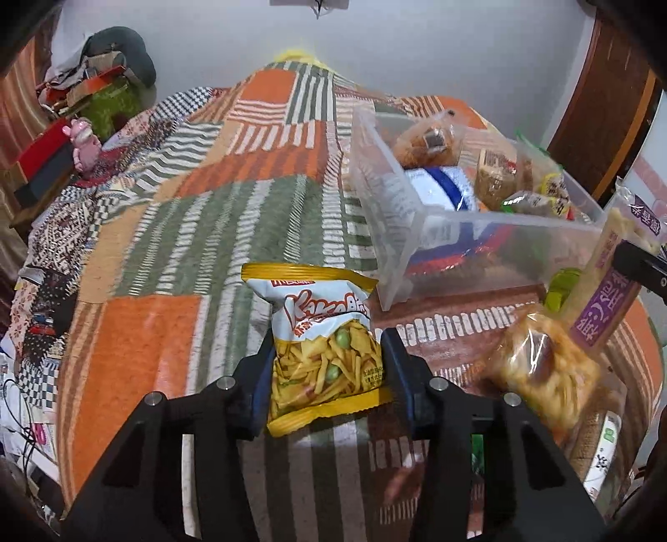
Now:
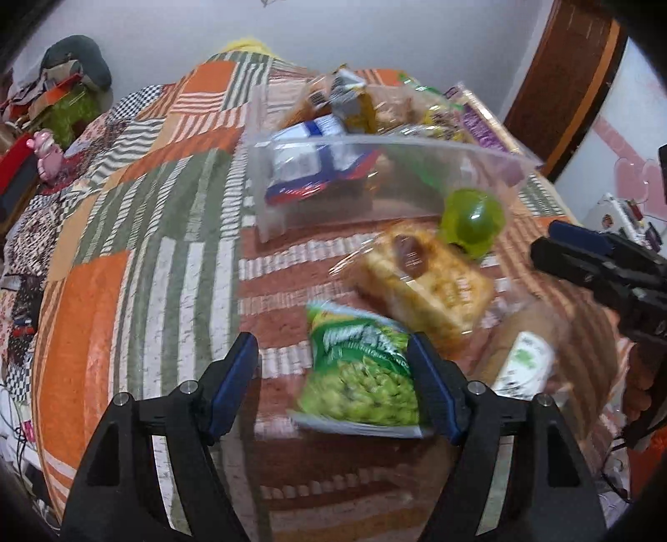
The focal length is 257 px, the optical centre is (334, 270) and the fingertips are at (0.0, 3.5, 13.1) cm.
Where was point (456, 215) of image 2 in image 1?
[561, 294]
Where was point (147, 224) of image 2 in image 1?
[227, 267]
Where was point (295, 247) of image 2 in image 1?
[422, 321]
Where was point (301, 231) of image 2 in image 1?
[425, 301]
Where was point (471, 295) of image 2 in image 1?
[584, 388]
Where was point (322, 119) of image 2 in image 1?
[451, 174]
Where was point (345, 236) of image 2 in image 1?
[469, 311]
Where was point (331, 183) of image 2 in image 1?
[467, 255]
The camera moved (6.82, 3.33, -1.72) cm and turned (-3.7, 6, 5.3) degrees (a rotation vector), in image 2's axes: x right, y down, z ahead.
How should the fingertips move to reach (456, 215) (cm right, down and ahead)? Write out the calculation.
In image 1: (561, 294)
Lens distortion: too large to triangulate
Estimated depth ≈ 16.1 cm
Right of the camera ≈ 8.4 cm
Down from the camera ≈ -3.8 cm
Offset = (right, down, depth) - fingertips = (8.4, -3.8, 16.1) - (0.0, 3.5, 13.1) = (8.4, -7.3, 3.0) cm
Is that point where the fingertips would close? no
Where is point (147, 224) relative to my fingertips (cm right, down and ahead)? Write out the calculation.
In image 1: (227, 267)
Lens distortion: too large to triangulate
Estimated depth ≈ 17.6 cm
Right of the camera ≈ -16.1 cm
Down from the camera ≈ -3.9 cm
Offset = (right, down, depth) - fingertips = (-16.1, -3.9, 17.6) - (0.0, 3.5, 13.1) = (-16.1, -7.4, 4.5) cm
Is that point where the fingertips would close? no
